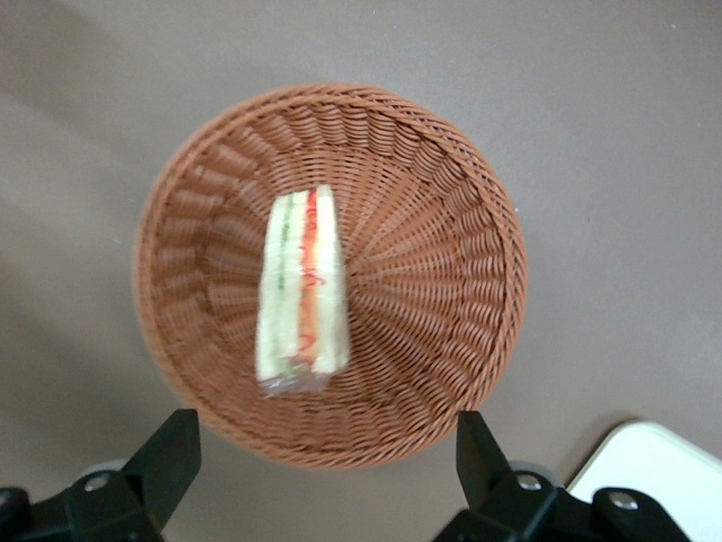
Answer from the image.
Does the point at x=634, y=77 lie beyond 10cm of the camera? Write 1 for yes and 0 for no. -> 1
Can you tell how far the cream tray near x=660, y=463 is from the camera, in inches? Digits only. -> 15.9
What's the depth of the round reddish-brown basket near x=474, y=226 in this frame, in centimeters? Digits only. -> 33.5
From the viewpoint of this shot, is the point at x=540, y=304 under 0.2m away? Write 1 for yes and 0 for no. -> 0
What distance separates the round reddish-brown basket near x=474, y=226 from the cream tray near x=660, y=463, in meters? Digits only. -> 0.292
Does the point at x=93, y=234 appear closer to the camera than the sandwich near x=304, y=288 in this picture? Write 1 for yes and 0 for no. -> 0
